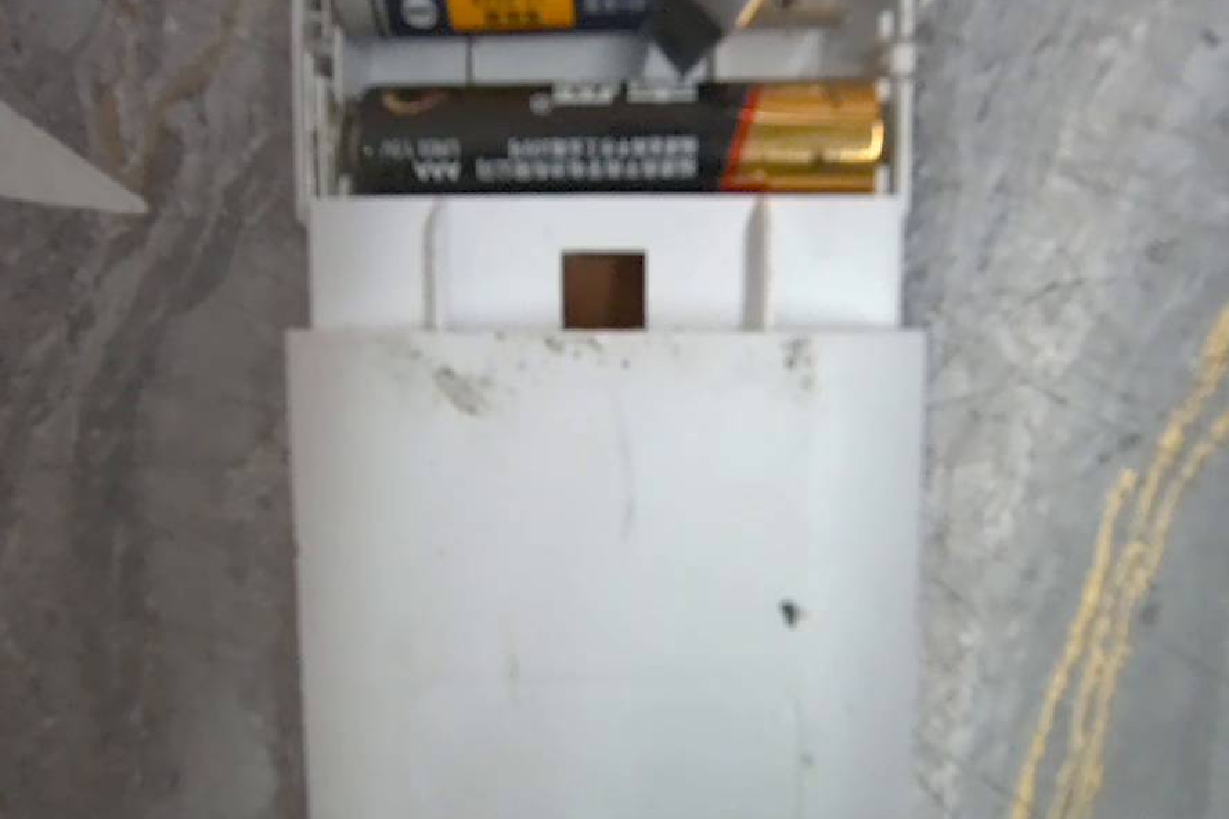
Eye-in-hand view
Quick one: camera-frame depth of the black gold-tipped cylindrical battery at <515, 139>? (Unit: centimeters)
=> about 7.8 cm
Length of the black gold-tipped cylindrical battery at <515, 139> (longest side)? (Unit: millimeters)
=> about 45 mm
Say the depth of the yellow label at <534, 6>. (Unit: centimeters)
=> about 7.7 cm
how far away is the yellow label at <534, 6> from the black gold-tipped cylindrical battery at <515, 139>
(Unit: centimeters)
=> about 1.0 cm
